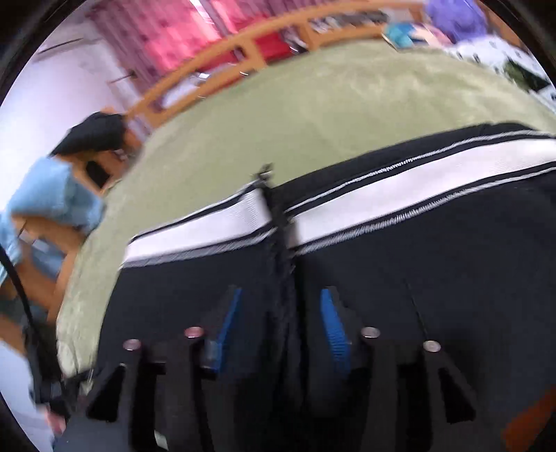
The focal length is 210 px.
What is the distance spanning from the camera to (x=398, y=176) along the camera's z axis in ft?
0.514

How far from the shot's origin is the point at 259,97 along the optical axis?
1.847 feet

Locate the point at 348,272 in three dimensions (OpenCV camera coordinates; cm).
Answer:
(4.5, 2.4, 14.1)

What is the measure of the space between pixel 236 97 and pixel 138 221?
582 mm

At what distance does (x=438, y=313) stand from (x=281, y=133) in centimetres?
36.0

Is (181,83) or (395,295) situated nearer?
(395,295)

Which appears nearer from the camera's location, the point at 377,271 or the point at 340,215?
the point at 377,271

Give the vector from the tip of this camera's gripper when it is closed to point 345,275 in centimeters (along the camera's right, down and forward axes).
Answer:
(4.2, -1.0, 1.1)

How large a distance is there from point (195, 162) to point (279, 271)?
1.325ft

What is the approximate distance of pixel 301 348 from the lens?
12.1 centimetres

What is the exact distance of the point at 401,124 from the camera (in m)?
0.246

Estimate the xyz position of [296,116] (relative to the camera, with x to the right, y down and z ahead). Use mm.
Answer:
(28, -239, 377)

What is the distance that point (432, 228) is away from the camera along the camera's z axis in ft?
0.421

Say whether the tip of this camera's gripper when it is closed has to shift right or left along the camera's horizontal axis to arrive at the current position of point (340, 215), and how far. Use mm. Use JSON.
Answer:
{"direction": "right", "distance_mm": 45}

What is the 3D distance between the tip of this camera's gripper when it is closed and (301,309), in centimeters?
2.0

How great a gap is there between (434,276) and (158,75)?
9.103 ft

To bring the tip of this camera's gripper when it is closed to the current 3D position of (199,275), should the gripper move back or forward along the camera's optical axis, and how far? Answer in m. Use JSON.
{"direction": "forward", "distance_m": 0.060}

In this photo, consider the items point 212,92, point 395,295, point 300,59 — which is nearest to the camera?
point 395,295

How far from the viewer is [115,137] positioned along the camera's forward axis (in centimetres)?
70.6

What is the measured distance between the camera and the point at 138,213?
44.3cm

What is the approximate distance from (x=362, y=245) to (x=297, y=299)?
60 mm

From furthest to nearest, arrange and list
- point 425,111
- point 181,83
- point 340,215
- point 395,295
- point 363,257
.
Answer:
1. point 181,83
2. point 425,111
3. point 340,215
4. point 363,257
5. point 395,295

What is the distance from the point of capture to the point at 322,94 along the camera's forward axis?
409mm

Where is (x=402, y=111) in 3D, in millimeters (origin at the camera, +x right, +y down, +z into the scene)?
(197, -205, 266)

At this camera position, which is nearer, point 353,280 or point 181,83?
point 353,280

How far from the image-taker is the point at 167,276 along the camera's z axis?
207mm

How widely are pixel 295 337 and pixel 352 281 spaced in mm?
53
